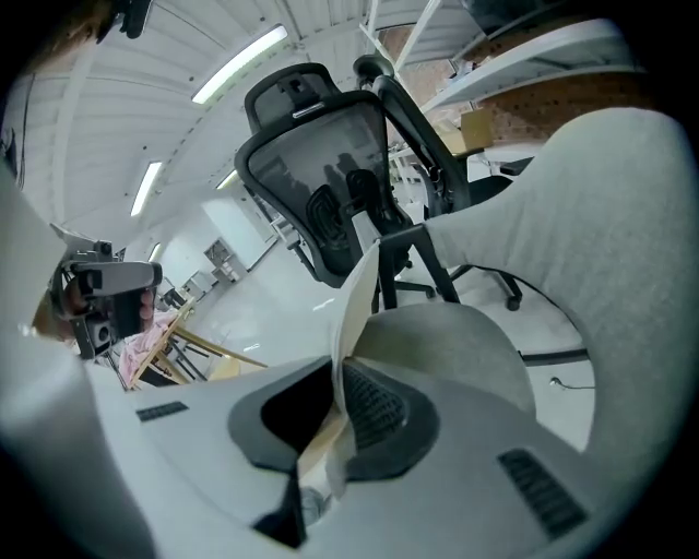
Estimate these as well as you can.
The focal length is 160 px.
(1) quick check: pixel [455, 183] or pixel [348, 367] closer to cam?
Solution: pixel [348, 367]
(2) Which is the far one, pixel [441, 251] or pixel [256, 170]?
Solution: pixel [256, 170]
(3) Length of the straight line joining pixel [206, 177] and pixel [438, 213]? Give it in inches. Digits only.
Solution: 205.5
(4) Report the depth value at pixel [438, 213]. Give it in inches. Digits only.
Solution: 24.9
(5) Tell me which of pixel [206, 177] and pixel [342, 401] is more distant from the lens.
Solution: pixel [206, 177]
